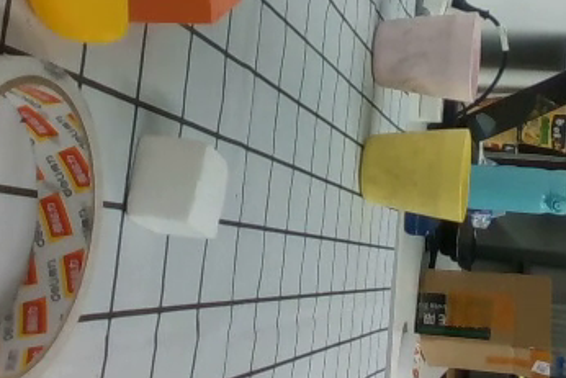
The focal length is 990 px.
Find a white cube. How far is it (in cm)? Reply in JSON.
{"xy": [177, 190], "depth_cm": 37.6}
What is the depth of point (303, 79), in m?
0.629
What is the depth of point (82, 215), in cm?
31.1
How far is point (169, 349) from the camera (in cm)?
42.7
